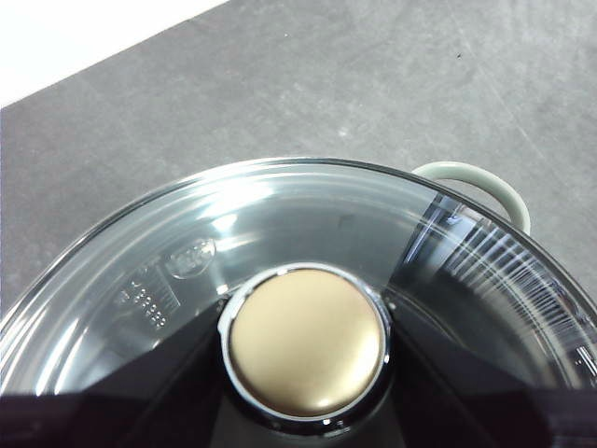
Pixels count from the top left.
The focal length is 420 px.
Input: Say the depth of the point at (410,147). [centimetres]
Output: Roughly 41 cm.
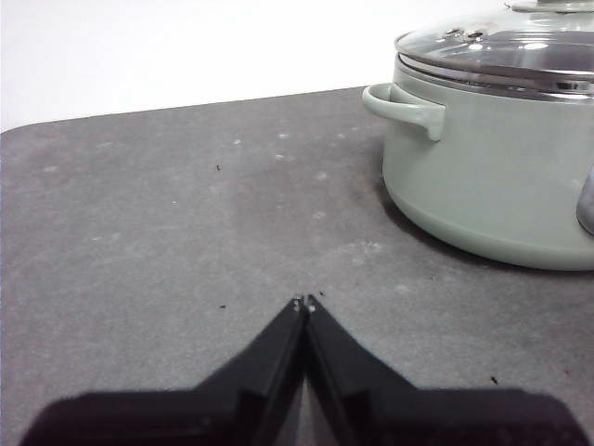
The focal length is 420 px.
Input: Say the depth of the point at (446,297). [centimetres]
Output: Roughly 30 cm.
